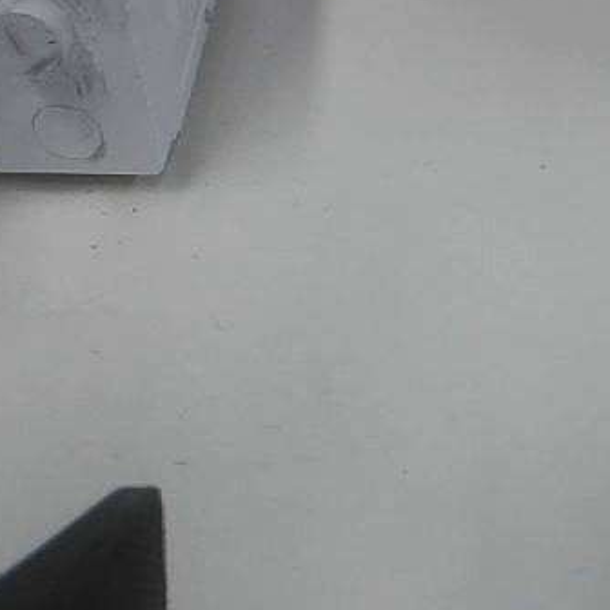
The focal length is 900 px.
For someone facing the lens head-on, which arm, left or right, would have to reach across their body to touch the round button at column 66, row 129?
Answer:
Left
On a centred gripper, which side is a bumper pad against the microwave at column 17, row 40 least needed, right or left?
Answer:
Right
